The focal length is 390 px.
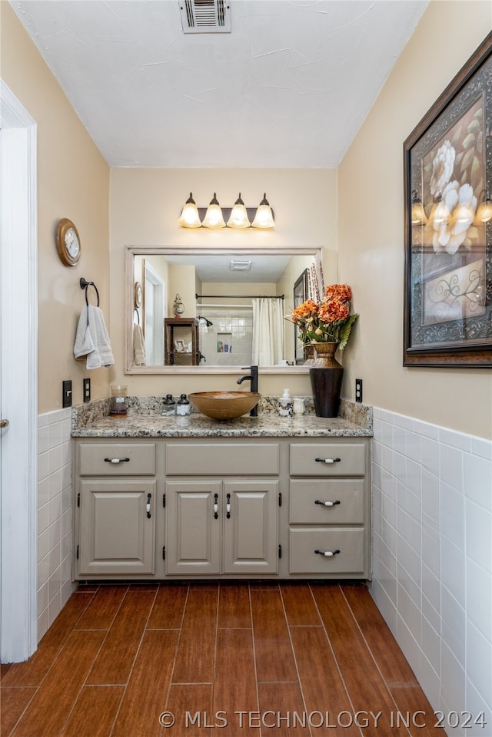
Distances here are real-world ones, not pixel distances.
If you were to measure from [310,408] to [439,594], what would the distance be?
1402 mm

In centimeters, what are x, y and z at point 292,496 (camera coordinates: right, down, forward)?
(24, 67, 202)

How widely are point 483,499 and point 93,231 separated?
2.32 meters

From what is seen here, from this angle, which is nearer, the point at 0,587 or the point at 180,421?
the point at 0,587

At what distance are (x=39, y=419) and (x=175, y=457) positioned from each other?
0.68 meters

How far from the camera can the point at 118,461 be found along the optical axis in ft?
6.52

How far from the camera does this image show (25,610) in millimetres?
1548

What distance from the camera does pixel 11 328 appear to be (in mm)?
1525

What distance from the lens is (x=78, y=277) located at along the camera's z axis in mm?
2090

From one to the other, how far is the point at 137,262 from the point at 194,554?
6.02ft

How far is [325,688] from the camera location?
1397mm

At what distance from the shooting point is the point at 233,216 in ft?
8.29

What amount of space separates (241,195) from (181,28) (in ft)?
3.61

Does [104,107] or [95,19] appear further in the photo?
[104,107]

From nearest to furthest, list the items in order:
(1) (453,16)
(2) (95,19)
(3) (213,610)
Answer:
1. (1) (453,16)
2. (2) (95,19)
3. (3) (213,610)

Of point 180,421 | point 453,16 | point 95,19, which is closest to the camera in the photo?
point 453,16

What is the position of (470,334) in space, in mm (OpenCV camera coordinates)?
(662, -101, 1139)

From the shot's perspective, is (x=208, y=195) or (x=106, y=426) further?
(x=208, y=195)

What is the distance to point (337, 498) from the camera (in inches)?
79.1

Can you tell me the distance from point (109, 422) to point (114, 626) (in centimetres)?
100

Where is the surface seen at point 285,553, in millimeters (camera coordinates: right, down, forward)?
(207, 966, 2021)

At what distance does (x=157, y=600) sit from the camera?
1928mm

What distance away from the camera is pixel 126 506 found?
1997mm
